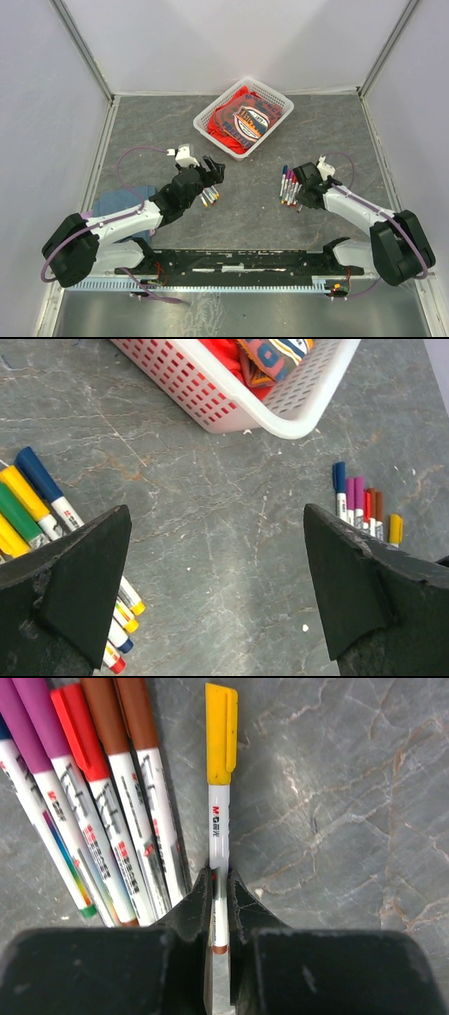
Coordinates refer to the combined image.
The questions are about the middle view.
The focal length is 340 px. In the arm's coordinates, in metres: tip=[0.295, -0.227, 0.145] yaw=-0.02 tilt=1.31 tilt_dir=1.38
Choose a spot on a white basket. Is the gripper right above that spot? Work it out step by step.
White basket: at (225, 408)
Spot straight below the gripper: (125, 550)
Gap right in the picture ≈ 0.047 m
Gap up in the picture ≈ 0.102 m
Picture right, in the arm's axes = (cos(yaw), sin(yaw)) = (cos(-0.02), sin(-0.02)) = (1.000, -0.020)
Picture up, in the arm's axes = (-sin(yaw), cos(yaw)) = (0.020, 1.000)
Move = gap right × picture right + gap up × picture up = 0.047 × (1.000, -0.020) + 0.102 × (0.020, 1.000) = (0.049, 0.101) m
Target = tip + move = (0.295, -0.227) + (0.049, 0.101) = (0.344, -0.126) m
Length of the move = √(0.049² + 0.101²) = 0.112 m
Lined up (within 0.02 m)? 0.112 ≥ 0.02, so no
